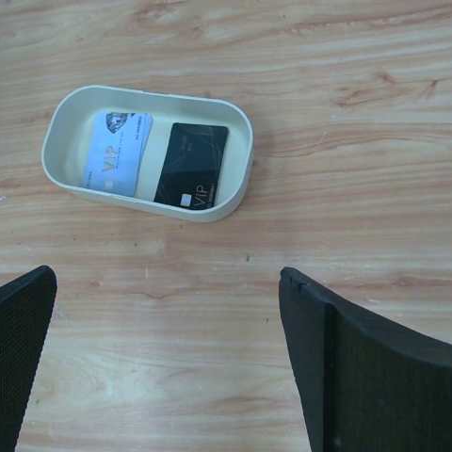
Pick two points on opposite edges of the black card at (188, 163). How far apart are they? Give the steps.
Physical span ≈ 5.3 cm
Opposite edges: (164, 159), (219, 170)
Span in the image = √((219 − 164)² + (170 − 159)²) = 56 px
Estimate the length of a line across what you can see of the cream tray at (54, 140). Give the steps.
Physical span ≈ 10.9 cm
Opposite edges: (138, 209), (157, 93)
Span in the image = √((157 − 138)² + (209 − 93)²) = 118 px
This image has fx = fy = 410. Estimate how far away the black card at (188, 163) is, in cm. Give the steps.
Depth = focal length × physical span / span in the image = 410 × 5.3 / 56 = 38.8 cm
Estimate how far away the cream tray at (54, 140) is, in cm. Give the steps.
Depth = focal length × physical span / span in the image = 410 × 10.9 / 118 = 37.9 cm
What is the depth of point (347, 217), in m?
0.34
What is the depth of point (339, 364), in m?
0.09
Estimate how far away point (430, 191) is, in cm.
33.0
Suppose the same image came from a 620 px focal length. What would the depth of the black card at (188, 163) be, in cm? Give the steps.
Depth = focal length × physical span / span in the image = 620 × 5.3 / 56 = 58.7 cm
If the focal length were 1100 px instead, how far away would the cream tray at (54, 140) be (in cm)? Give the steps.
Depth = focal length × physical span / span in the image = 1100 × 10.9 / 118 = 101.6 cm
